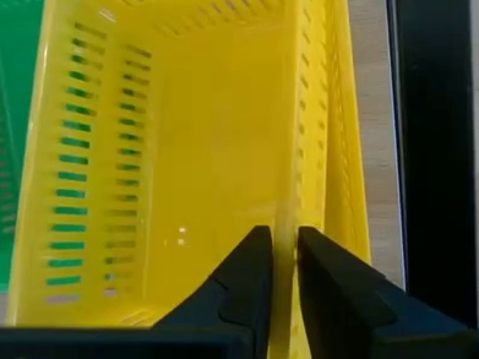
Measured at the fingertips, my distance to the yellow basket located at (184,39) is 13 cm.
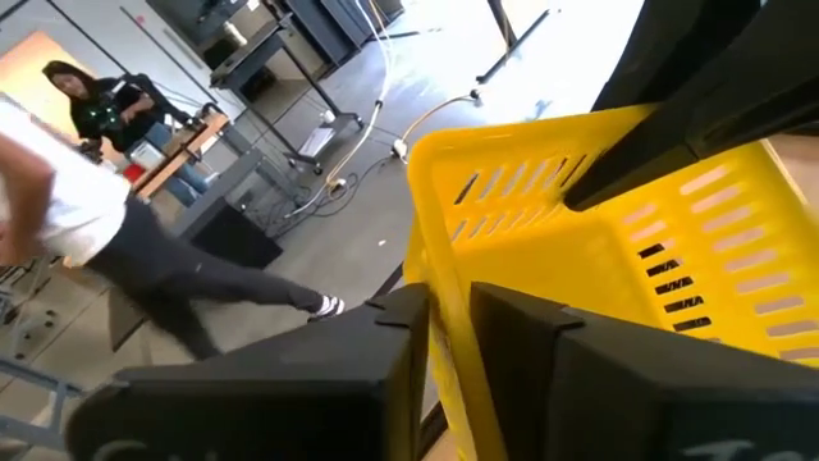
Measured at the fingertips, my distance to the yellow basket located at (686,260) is 12 cm.
